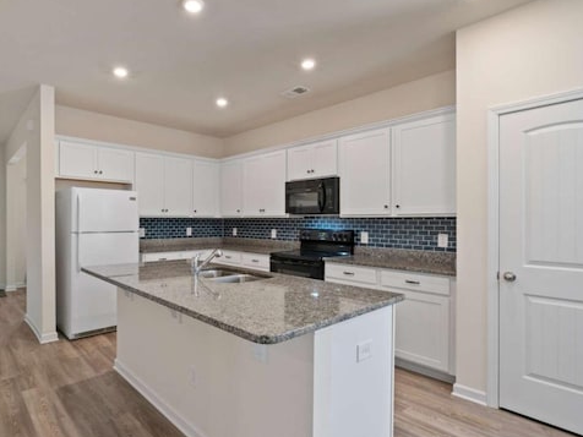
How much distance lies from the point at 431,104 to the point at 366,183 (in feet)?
3.09

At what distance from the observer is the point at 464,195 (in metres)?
2.67

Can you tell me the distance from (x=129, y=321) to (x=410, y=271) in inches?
91.2

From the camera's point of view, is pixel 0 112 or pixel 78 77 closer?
pixel 78 77

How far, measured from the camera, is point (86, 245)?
3558mm

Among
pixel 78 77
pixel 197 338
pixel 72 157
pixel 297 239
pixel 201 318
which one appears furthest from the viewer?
pixel 297 239

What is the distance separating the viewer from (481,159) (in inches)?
102

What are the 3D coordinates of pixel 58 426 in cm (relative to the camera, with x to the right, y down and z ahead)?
(-144, 129, 204)

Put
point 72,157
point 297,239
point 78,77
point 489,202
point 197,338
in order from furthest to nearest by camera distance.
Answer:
point 297,239
point 72,157
point 78,77
point 489,202
point 197,338

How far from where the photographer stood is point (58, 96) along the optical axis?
3616 mm

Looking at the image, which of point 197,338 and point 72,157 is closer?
point 197,338

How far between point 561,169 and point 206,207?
4.11m

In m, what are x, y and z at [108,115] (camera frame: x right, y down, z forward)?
(-2.43, -1.36, 4.40)

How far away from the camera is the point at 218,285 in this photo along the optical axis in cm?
200

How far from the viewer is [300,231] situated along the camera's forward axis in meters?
4.61

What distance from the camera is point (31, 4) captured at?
202 centimetres

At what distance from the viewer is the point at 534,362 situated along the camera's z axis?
240cm

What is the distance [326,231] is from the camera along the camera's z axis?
169 inches

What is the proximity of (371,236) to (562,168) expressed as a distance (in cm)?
184

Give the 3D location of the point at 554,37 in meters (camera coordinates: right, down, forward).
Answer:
(1.59, -1.11, 2.32)

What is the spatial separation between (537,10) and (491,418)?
2.59m

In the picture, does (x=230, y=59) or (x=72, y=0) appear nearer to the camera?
(x=72, y=0)

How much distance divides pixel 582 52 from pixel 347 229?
242 cm
